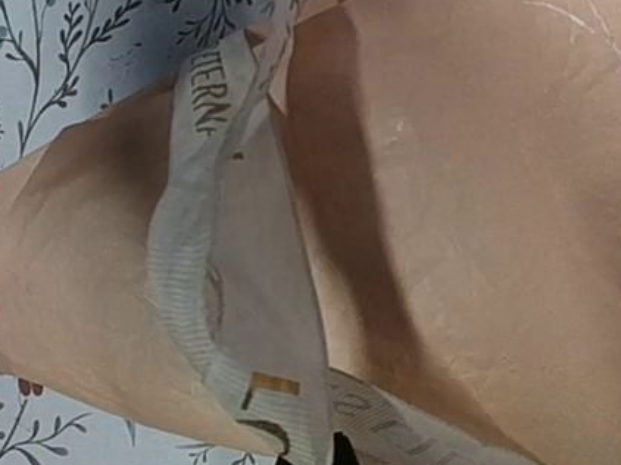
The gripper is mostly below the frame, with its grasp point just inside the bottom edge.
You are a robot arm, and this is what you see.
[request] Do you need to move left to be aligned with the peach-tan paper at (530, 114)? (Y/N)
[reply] N.
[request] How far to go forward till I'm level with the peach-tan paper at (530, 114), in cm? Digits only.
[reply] 3.4
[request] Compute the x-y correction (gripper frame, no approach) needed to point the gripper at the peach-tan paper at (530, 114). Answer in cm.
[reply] 4.5 to the right, then 6.1 up
